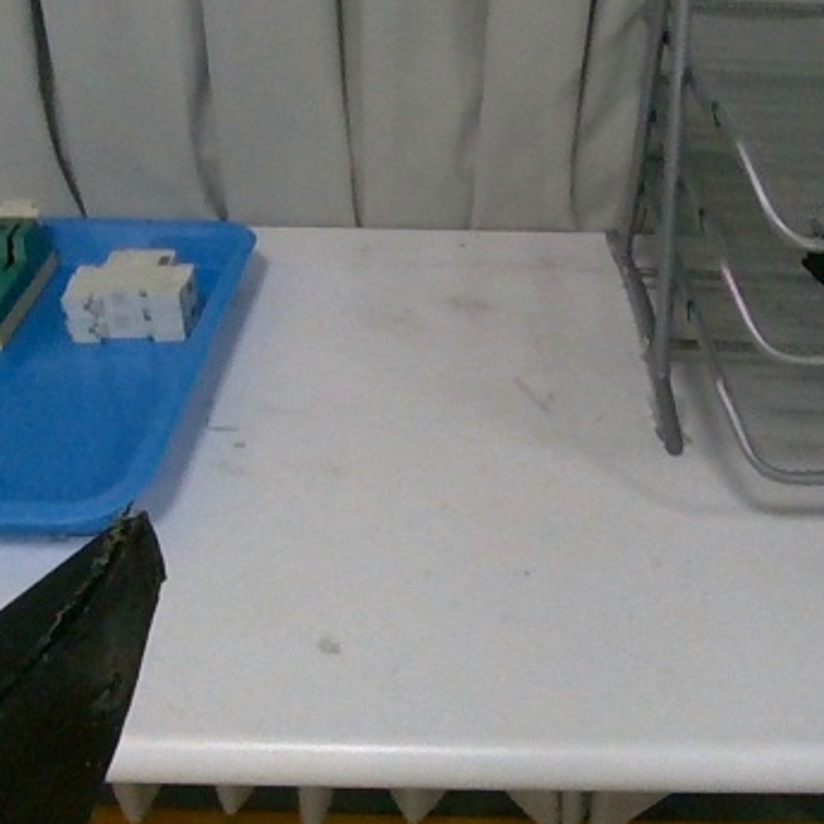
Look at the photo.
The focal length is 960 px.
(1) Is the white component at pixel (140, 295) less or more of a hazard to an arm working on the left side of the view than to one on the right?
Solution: more
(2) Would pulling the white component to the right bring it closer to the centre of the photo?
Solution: yes
